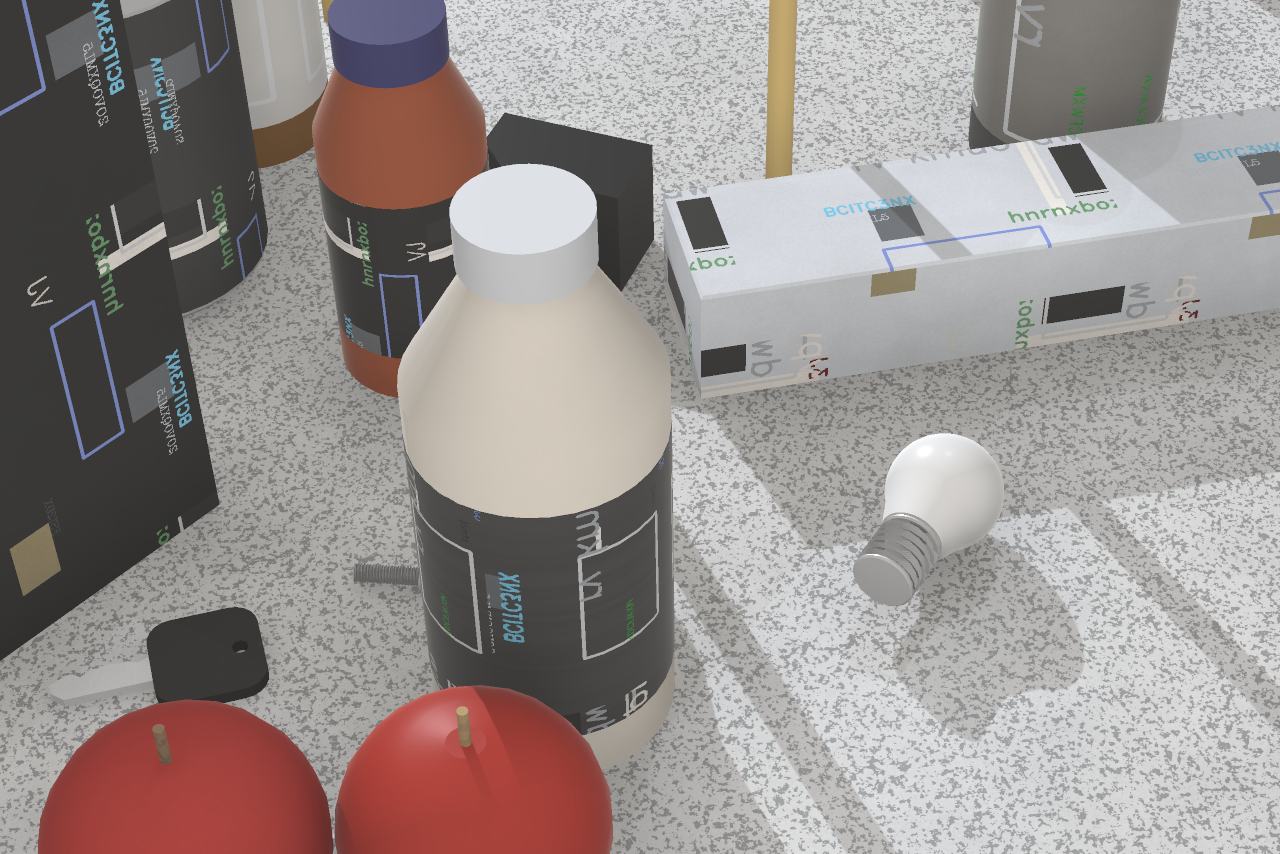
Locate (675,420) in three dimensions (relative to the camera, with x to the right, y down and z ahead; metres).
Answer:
(0.010, -0.002, 0.648)

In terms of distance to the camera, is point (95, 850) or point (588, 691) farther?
point (588, 691)

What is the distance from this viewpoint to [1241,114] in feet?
2.246

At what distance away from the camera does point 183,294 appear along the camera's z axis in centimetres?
67.4

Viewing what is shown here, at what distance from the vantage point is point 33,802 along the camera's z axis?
0.556 metres

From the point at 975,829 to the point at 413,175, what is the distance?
8.51 inches

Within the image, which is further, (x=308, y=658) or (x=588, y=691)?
(x=308, y=658)

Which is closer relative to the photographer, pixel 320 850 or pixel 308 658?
pixel 320 850

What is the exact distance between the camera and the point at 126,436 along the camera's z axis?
586mm

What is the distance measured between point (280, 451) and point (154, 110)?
0.098 meters

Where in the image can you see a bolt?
[386,574]

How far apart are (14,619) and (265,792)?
0.124m

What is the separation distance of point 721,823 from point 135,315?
0.185 metres

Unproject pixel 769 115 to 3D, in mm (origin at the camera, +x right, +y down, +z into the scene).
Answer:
(39, -93, 707)

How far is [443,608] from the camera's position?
53.2 centimetres

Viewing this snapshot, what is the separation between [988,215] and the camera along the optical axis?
65.2cm

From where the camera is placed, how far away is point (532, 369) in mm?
483

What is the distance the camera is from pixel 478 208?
0.479 meters
